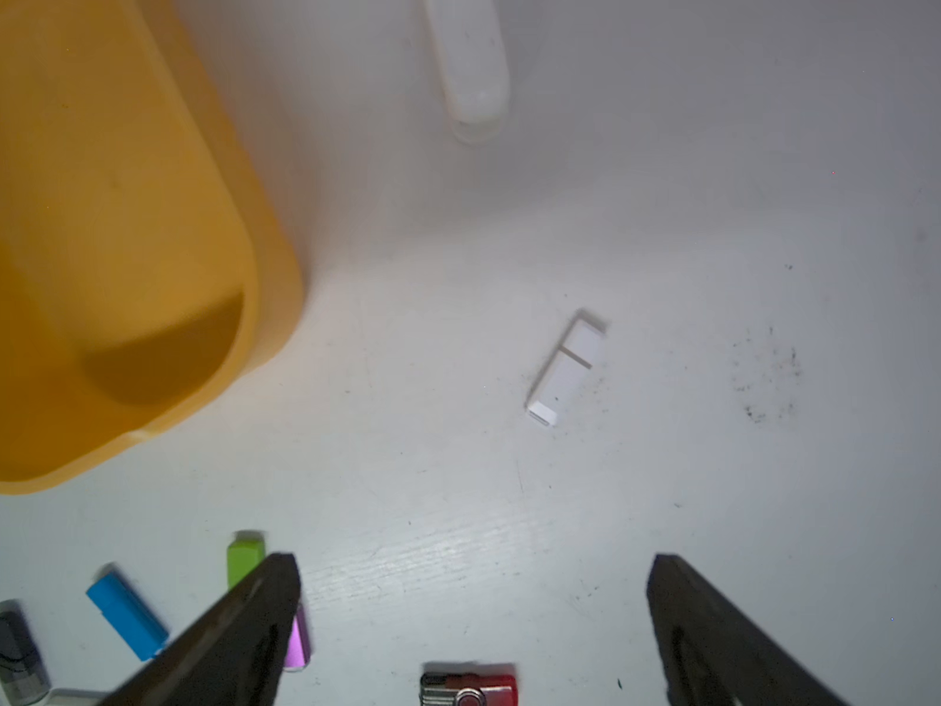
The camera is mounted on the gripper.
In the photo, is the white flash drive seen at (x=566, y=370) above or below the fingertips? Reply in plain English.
The white flash drive seen at (x=566, y=370) appears above the fingertips in the photo.
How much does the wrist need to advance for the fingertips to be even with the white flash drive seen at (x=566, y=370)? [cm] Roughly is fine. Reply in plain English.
Looking down the gripper's axis, the fingertips are behind the white flash drive seen at (x=566, y=370) by 12 centimeters.
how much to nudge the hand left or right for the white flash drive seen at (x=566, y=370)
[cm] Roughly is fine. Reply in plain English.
The side offset from the fingertips to the white flash drive seen at (x=566, y=370) works out to 5 centimeters to the right.
